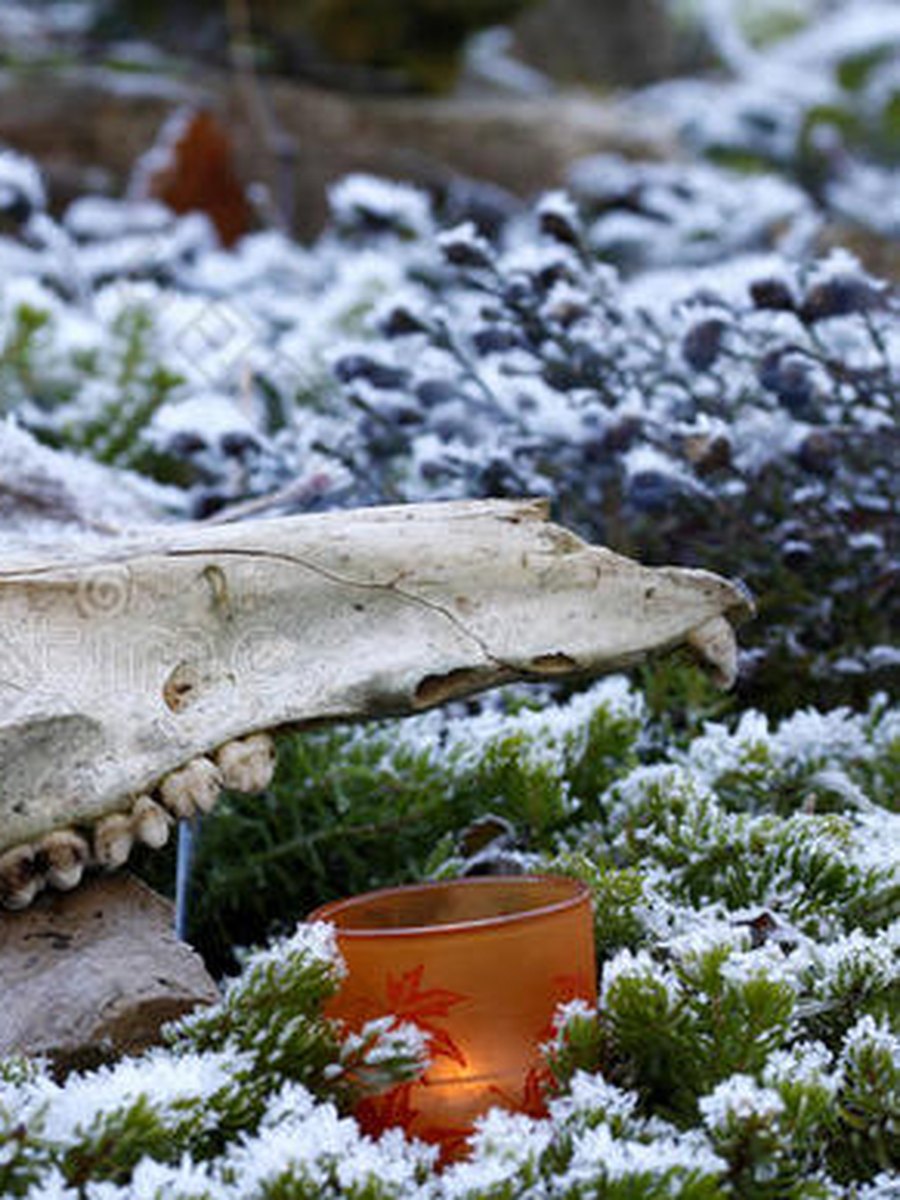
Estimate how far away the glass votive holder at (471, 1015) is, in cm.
125.7
